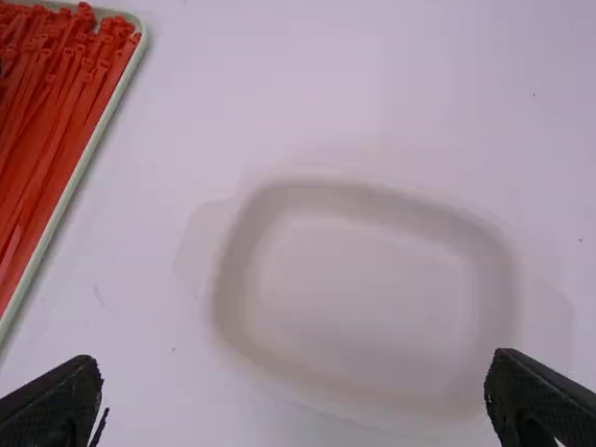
1. Give an estimate of the distance between the point at (286, 373) and the dish seen at (364, 285).
A) 14 centimeters
B) 8 centimeters
C) 44 centimeters
D) 25 centimeters
B
2. The point at (234, 121) is how far from the point at (594, 343)?
A) 47 centimeters
B) 31 centimeters
B
3. what's the gap in depth from the point at (594, 343) to the point at (8, 186)
A) 3 centimeters
B) 6 centimeters
C) 11 centimeters
D) 23 centimeters
B
4. What's the camera depth reading for the point at (286, 151)?
A) 33 centimeters
B) 22 centimeters
A
5. What's the camera depth reading for the dish seen at (364, 285)?
A) 57 centimeters
B) 223 centimeters
C) 112 centimeters
D) 29 centimeters
D
6. Please report the distance between the lens and the point at (234, 121).
A) 35 centimeters
B) 55 centimeters
A
7. How far off is the point at (41, 213) from whoever took this picture?
A) 31 centimeters
B) 47 centimeters
C) 21 centimeters
D) 14 centimeters
A
